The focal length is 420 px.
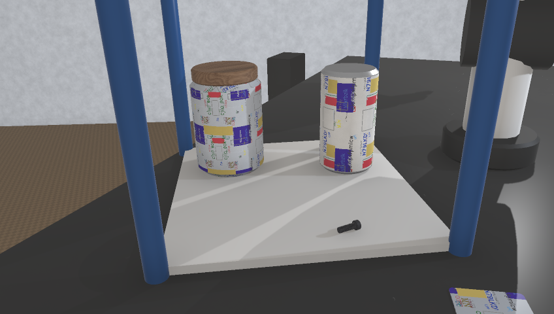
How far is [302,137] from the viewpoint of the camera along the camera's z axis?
25.54 inches

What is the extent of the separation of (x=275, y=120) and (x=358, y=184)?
285 mm

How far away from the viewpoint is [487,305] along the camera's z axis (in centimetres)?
31.0

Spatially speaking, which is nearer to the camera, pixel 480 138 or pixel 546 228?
pixel 480 138

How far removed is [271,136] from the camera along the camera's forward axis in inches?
25.88

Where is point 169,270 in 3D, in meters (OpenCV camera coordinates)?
(-0.089, 0.094, 0.349)

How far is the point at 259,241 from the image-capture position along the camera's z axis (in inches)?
14.87

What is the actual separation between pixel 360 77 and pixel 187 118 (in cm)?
24.6

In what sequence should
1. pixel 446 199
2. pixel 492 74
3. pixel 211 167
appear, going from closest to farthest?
1. pixel 492 74
2. pixel 446 199
3. pixel 211 167

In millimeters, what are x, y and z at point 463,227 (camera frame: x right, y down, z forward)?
(157, 59, 354)

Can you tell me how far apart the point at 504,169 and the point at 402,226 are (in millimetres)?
213

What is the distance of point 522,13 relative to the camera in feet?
1.534

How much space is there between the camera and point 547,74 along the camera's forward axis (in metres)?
1.019

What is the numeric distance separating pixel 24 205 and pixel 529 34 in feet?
8.703

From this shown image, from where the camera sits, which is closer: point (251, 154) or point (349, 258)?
point (349, 258)

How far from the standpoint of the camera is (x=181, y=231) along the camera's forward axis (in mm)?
396

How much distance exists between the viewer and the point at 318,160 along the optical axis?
1.784ft
